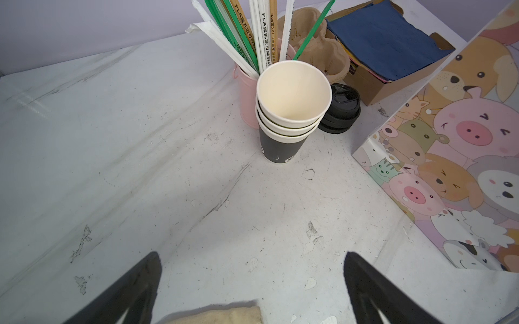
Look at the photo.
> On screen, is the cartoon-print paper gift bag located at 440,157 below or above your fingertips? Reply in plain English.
The cartoon-print paper gift bag located at 440,157 appears above the fingertips in the frame.
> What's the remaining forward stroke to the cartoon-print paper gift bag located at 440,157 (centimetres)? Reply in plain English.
The gripper's remaining advance to be level with the cartoon-print paper gift bag located at 440,157 is 12.5 centimetres.
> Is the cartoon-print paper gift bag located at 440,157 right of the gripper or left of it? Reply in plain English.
To reach the cartoon-print paper gift bag located at 440,157, the hand has to go right.
